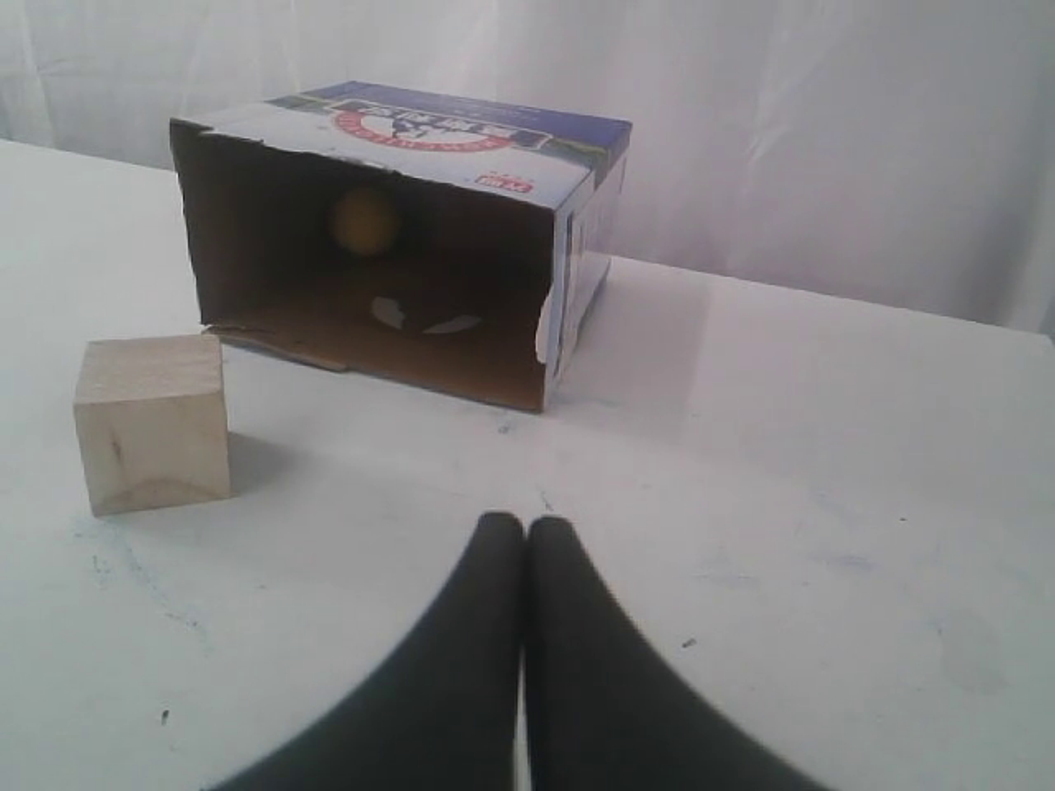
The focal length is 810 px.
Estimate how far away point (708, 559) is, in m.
0.396
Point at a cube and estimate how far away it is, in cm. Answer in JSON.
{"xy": [149, 404], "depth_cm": 36.5}
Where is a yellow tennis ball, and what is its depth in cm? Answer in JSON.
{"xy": [365, 218], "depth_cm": 64.4}
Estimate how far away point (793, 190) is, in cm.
72.3
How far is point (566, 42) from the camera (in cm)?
72.1
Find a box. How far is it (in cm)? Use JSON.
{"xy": [470, 308], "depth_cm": 60.3}
